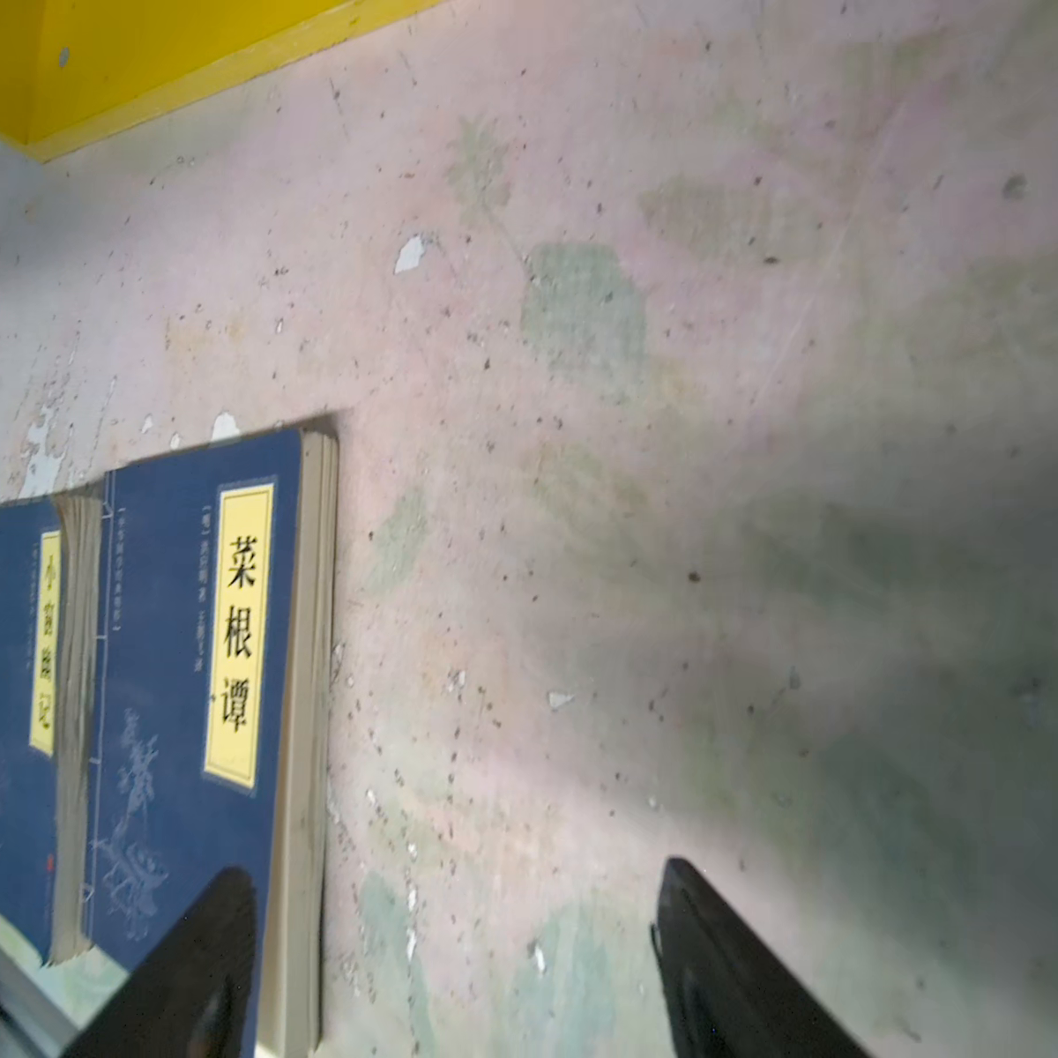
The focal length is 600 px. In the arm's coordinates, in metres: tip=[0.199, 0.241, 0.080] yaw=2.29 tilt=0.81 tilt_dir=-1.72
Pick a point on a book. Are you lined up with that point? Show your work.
Book: pixel (152, 622)
Spot straight below the gripper: (589, 795)
Error right in the image: about -0.174 m
Error up in the image: about 0.042 m
Image right, in the arm's axes = (cos(yaw), sin(yaw)) = (cos(2.29), sin(2.29)) = (-0.659, 0.752)
Image up, in the arm's axes = (-sin(yaw), cos(yaw)) = (-0.752, -0.659)
Move = error right * image right + error up * image up = -0.174 * (-0.659, 0.752) + 0.042 * (-0.752, -0.659) = (0.083, -0.159) m
New position = tip + move = (0.199, 0.241) + (0.083, -0.159) = (0.282, 0.082) m
Distance to move = sqrt(0.083^2 + (-0.159)^2) = 0.179 m
Lined up (within 0.02 m)? 0.179 >= 0.02, so no
